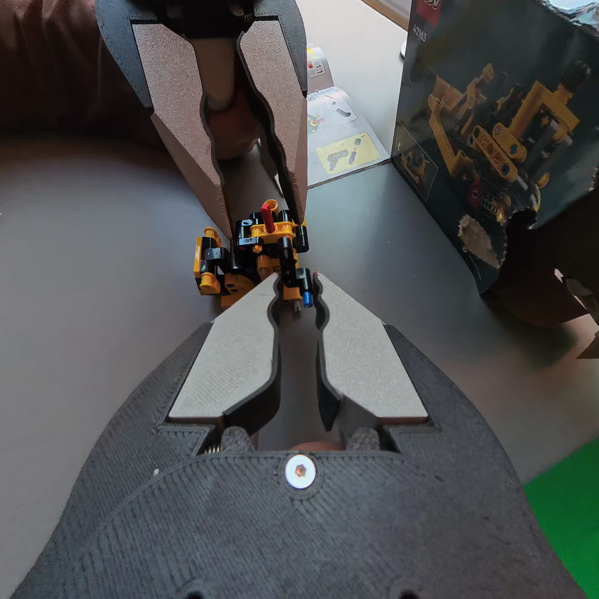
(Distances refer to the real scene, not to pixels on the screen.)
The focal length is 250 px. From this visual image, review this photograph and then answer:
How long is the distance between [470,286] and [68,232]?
315 mm

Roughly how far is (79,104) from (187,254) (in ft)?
0.641

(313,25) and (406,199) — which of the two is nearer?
(406,199)

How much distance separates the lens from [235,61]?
14.6 cm

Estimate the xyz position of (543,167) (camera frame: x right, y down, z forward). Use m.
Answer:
(0.097, -0.053, 0.100)

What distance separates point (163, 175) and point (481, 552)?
28.8 cm

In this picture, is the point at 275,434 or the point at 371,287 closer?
the point at 275,434

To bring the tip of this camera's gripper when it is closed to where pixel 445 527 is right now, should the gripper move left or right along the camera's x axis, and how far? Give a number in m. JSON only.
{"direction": "right", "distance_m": 0.025}

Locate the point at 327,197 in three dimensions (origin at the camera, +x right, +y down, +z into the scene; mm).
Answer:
(23, -85, 209)

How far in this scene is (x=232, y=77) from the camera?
0.500ft

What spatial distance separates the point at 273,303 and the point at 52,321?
180 millimetres

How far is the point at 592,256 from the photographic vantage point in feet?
0.409

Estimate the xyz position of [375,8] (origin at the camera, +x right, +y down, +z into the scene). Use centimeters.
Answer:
(6.6, -25.2, 21.8)

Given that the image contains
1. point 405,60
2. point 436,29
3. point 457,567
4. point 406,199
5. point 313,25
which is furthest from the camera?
point 313,25

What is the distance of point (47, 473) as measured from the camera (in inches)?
5.58

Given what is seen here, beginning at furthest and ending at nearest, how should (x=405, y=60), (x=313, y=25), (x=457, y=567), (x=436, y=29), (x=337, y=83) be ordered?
(x=313, y=25)
(x=337, y=83)
(x=405, y=60)
(x=436, y=29)
(x=457, y=567)

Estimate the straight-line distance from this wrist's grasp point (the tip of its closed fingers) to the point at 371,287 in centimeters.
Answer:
5.6

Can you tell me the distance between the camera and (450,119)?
0.140 meters

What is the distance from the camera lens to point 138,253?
19.8 cm

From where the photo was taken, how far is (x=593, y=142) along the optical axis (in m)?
0.081

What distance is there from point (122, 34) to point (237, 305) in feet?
0.443

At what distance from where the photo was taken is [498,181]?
125 millimetres

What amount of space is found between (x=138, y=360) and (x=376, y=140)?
260mm

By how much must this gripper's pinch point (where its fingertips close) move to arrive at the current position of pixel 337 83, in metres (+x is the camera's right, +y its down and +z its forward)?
(0.041, -0.218, 0.117)

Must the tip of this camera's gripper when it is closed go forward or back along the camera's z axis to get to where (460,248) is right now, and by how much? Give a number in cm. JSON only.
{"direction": "forward", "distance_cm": 2.4}

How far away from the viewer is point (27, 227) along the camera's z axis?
0.214 meters
